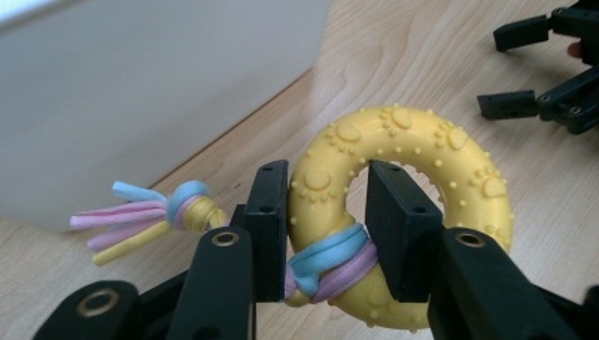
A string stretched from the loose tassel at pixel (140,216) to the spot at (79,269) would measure 11.8 centimetres.
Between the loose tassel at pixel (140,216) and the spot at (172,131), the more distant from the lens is the spot at (172,131).
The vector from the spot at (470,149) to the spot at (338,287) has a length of 5.4 centimetres.
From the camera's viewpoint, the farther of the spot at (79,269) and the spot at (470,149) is the spot at (79,269).
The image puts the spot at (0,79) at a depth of 9.9 centimetres.
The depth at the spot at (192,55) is 15.3 centimetres.
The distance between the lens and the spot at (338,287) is 8.8 centimetres.
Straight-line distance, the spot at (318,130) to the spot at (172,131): 11.3 centimetres.
